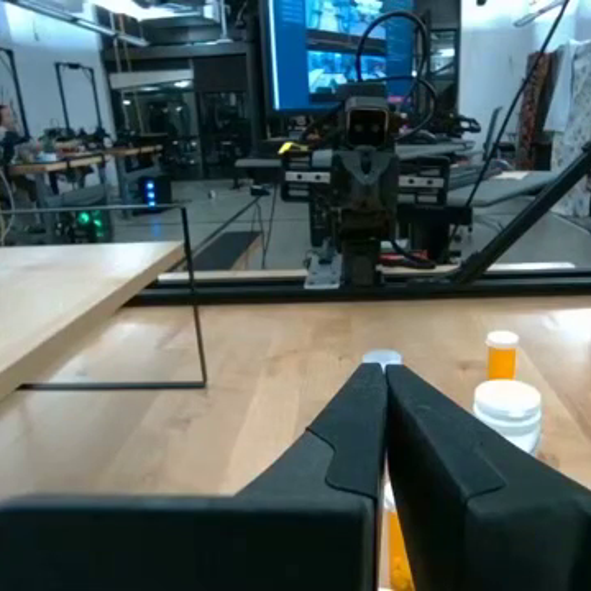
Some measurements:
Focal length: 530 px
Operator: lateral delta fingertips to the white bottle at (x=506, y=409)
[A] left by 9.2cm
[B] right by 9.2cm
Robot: [B] right by 9.2cm
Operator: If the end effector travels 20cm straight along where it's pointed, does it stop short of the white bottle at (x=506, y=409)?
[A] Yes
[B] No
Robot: [B] No
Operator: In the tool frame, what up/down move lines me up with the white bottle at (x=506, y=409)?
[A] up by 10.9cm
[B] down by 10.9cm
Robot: [B] down by 10.9cm
